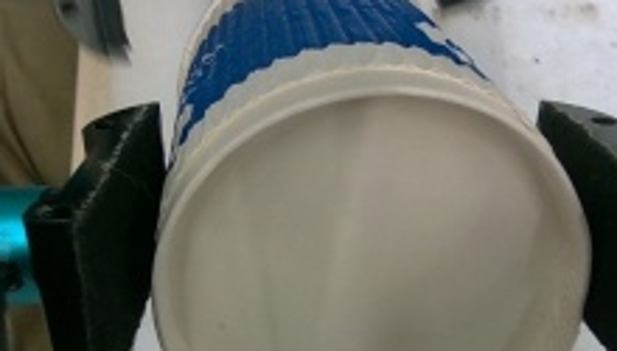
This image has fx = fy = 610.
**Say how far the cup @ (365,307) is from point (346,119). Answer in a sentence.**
The cup @ (365,307) and point (346,119) sit about 27 mm from each other.

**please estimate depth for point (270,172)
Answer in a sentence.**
In camera coordinates, point (270,172) has a depth of 77 mm.

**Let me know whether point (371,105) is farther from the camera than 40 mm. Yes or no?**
Yes

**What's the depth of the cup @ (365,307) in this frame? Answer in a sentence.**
The range from the camera to the cup @ (365,307) is 84 mm.

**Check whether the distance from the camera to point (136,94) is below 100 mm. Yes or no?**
No

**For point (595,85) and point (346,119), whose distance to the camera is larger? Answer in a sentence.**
Of point (595,85) and point (346,119), the one with the larger depth is point (595,85).

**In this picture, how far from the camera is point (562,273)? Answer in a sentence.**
From the lens, point (562,273) is about 84 mm away.

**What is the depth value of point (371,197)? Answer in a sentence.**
The depth of point (371,197) is 79 mm.

